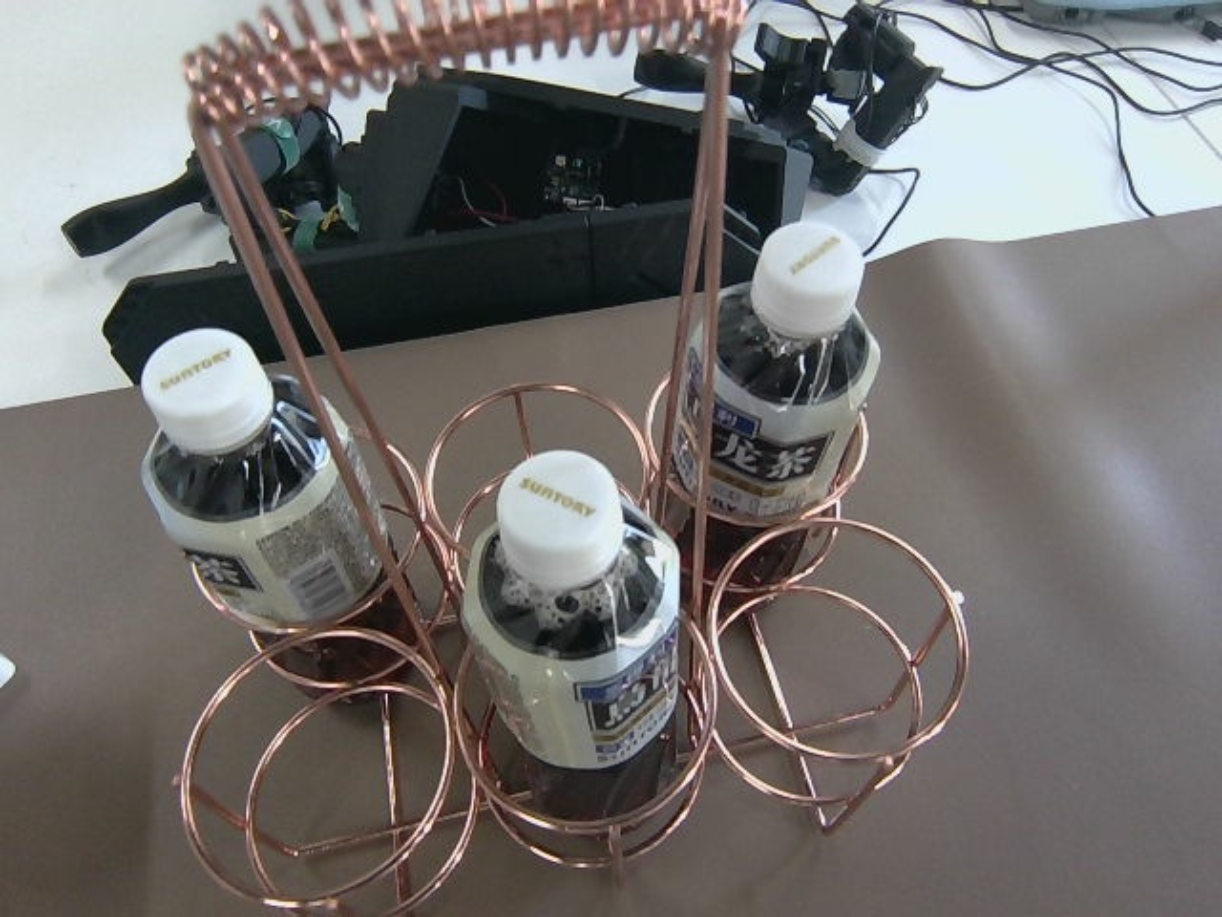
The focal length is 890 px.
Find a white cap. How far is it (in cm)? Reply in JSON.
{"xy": [205, 386], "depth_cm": 23.9}
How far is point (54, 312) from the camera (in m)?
0.695
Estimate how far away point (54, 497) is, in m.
0.476
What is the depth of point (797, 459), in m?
0.298
